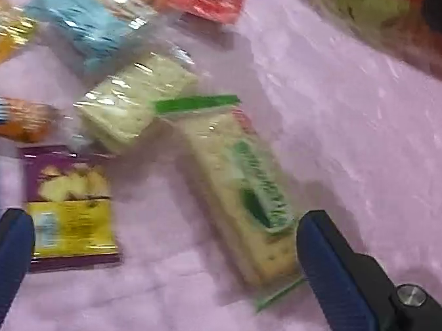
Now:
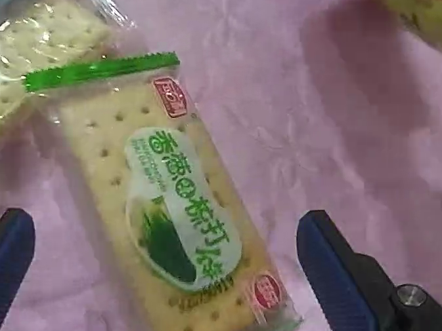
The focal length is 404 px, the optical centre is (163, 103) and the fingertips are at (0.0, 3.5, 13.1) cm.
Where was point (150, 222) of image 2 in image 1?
[243, 192]
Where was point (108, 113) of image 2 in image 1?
[210, 128]
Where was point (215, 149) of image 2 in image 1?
[271, 154]
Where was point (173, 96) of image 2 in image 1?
[244, 120]
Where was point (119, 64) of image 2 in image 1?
[206, 99]
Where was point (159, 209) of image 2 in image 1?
[247, 185]
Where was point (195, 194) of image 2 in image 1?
[265, 178]
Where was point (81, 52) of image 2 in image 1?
[180, 90]
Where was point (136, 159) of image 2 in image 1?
[230, 156]
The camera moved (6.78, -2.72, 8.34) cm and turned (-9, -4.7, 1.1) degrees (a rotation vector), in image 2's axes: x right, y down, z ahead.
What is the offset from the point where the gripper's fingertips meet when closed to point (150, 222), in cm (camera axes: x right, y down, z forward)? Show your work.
In image 1: (243, 192)
Lens distortion: small
Without the rotation = (243, 192) rotated by (9, 4.7, -1.1) degrees = (277, 126)
Shift in x = 277 - 150 = 127 px
Pixels from centre = 277 - 163 = 114 px
Depth = (focal length · move right - pixels from centre · move ahead) / shift = (404 · 6.78 - 114 · 8.34) / 127 = (2739.12 - 950.76) / 127 = 1788.36 / 127 = 14.1 cm
Right of the camera ≈ -0.5 cm
Down from the camera ≈ 4.3 cm
Offset = (right, down, depth) - fingertips = (-0.5, 4.3, 14.1) - (0.0, 3.5, 13.1) = (-0.5, 0.8, 1.0) cm
Is that point where the fingertips would close? maybe
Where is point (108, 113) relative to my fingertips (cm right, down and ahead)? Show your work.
In image 1: (210, 128)
Lens distortion: small
Without the rotation = (210, 128) rotated by (9, 4.7, -1.1) degrees = (244, 63)
Shift in x = 244 - 108 = 136 px
Pixels from centre = 244 - 163 = 81 px
Depth = (focal length · move right - pixels from centre · move ahead) / shift = (404 · 6.78 - 81 · 8.34) / 136 = (2739.12 - 675.54) / 136 = 2063.58 / 136 = 15.2 cm
Right of the camera = (x - centre x) · depth / focal length = (108 - 163) · 15.2 / 404 = -2.1 cm
Down from the camera = (y - centre y) · depth / focal length = (113 - 103) · 15.2 / 404 = 0.4 cm
Offset = (right, down, depth) - fingertips = (-2.1, 0.4, 15.2) - (0.0, 3.5, 13.1) = (-2.1, -3.1, 2.1) cm
Is that point where the fingertips would close? no
